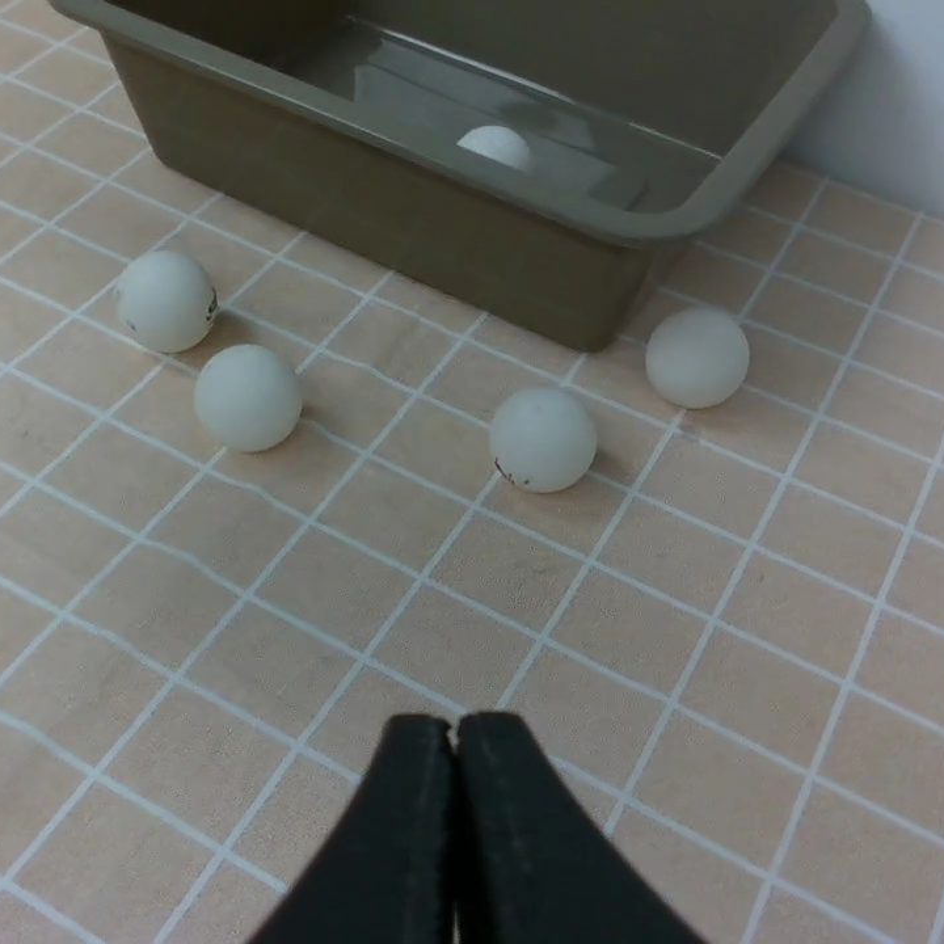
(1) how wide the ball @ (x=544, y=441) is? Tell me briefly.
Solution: Just about 3.9 centimetres.
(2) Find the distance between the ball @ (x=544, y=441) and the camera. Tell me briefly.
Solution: 42.4 centimetres, roughly.
